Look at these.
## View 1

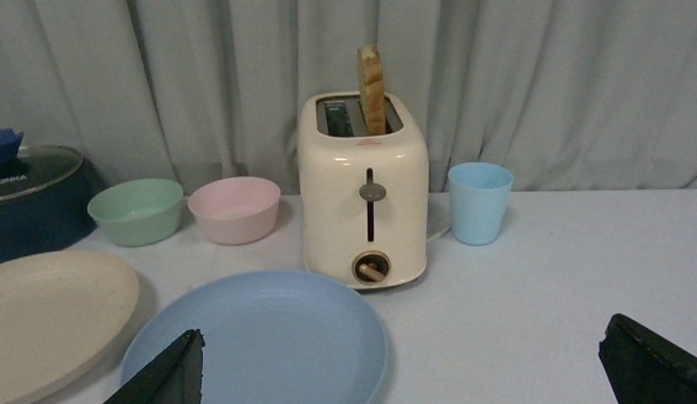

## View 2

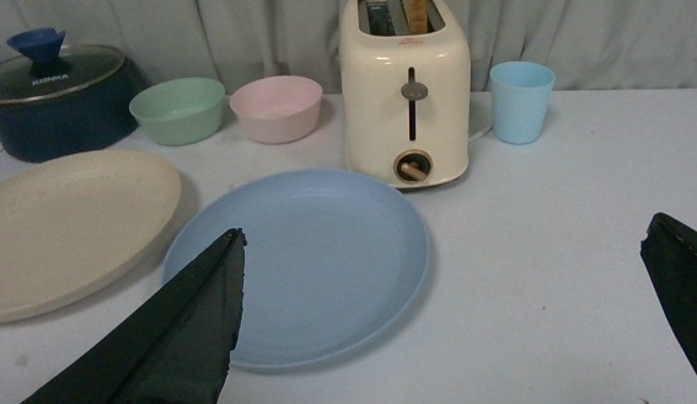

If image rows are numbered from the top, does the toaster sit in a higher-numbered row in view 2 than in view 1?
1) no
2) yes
1) no

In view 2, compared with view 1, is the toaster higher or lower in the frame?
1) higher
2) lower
1) higher

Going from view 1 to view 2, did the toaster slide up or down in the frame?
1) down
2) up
2) up

